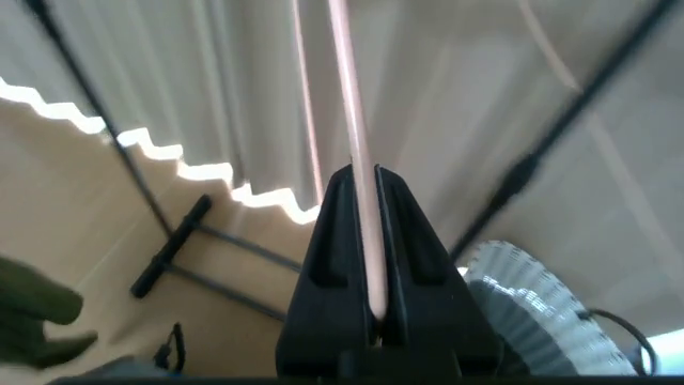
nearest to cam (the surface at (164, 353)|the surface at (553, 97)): The surface at (553, 97)
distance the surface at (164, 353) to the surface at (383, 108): 85.3 centimetres
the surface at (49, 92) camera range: 114.5 centimetres
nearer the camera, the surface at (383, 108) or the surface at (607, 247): The surface at (383, 108)
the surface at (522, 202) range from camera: 92.8 centimetres
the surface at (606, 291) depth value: 109.8 centimetres
